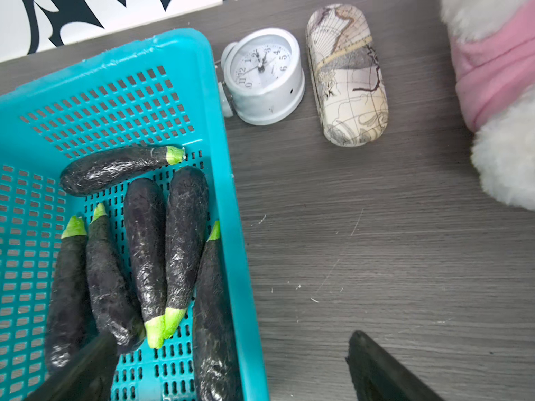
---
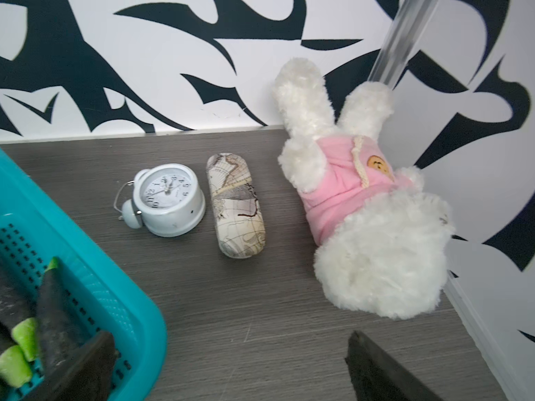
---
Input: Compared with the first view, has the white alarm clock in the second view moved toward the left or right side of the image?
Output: left
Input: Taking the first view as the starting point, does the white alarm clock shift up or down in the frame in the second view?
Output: down
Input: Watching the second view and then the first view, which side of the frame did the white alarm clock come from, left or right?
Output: left
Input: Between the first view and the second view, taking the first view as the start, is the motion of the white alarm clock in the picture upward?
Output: no
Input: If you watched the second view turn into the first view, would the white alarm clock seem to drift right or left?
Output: right
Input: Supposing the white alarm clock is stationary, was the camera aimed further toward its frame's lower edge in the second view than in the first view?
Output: no
